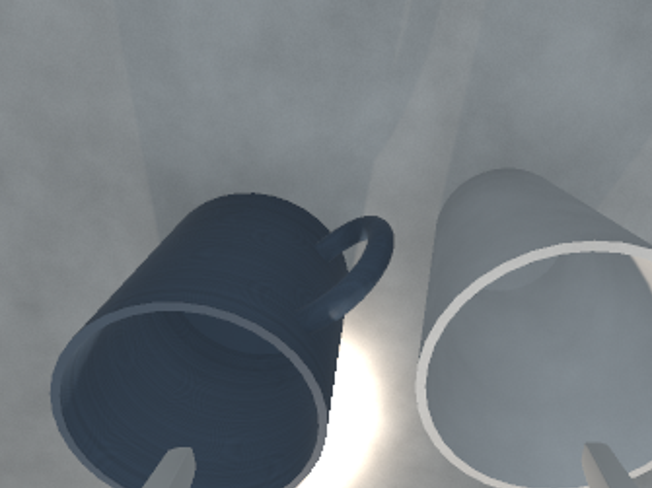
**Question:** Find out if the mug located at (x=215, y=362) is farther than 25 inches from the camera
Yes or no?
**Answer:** no

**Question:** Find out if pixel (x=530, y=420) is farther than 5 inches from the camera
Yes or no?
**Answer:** yes

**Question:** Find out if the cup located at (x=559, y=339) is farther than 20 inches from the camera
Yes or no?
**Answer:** no

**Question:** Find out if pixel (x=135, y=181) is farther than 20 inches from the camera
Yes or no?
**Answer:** no

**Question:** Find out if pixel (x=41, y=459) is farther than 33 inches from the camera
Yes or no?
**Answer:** no

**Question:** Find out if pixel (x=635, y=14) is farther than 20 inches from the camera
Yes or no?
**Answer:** no

